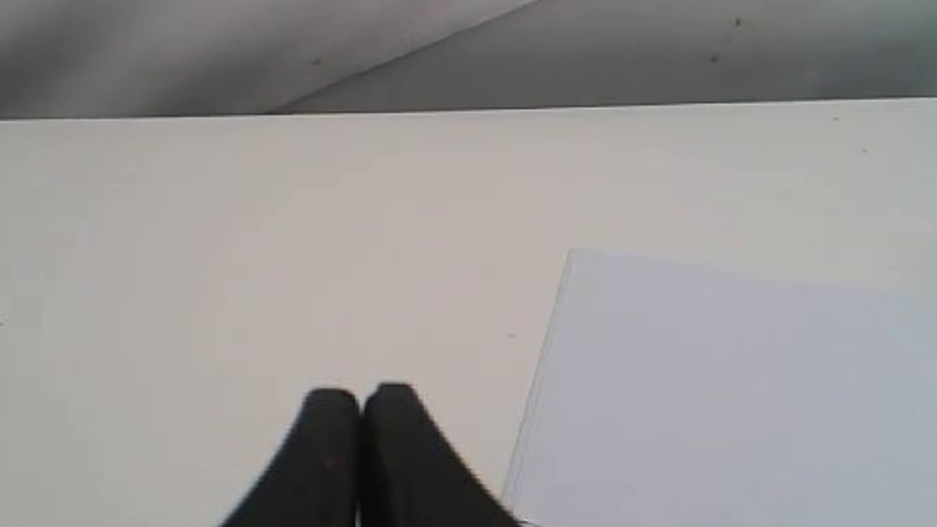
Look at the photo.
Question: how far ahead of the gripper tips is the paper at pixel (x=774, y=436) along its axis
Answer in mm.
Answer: I'd say 261 mm.

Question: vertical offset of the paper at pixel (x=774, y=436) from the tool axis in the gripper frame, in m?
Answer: It's 0.155 m down.

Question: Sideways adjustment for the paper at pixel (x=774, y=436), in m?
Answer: Maybe 0.180 m right.

